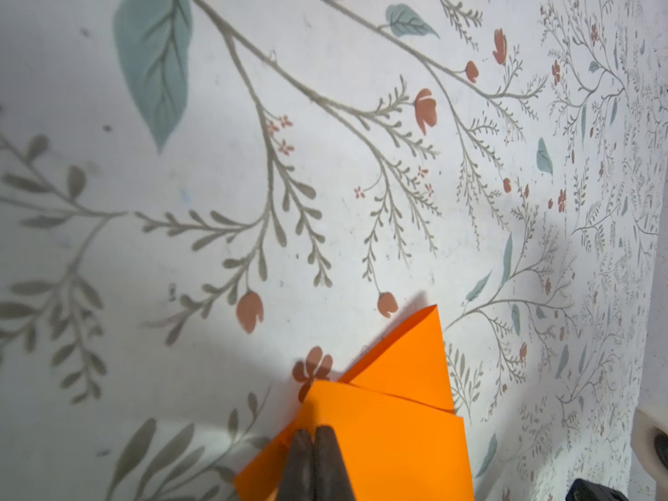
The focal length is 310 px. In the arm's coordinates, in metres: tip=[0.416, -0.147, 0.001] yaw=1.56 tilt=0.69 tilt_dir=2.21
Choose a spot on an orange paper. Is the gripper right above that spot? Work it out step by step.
Orange paper: pixel (401, 434)
Going straight down, the gripper lands at: (303, 436)
Gap right in the image ≈ 0.046 m
Gap up in the image ≈ -0.015 m
Image right, in the arm's axes = (cos(yaw), sin(yaw)) = (cos(1.56), sin(1.56)) = (0.011, 1.000)
Image up, in the arm's axes = (-sin(yaw), cos(yaw)) = (-1.000, 0.011)
Move = gap right · image right + gap up · image up = 0.046 · (0.011, 1.000) + (-0.015) · (-1.000, 0.011) = (0.016, 0.046) m
Target = tip + move = (0.416, -0.147) + (0.016, 0.046) = (0.432, -0.101) m
Length of the move = √(0.016² + 0.046²) = 0.049 m
Lined up (within 0.02 m)? 0.049 ≥ 0.02, so no
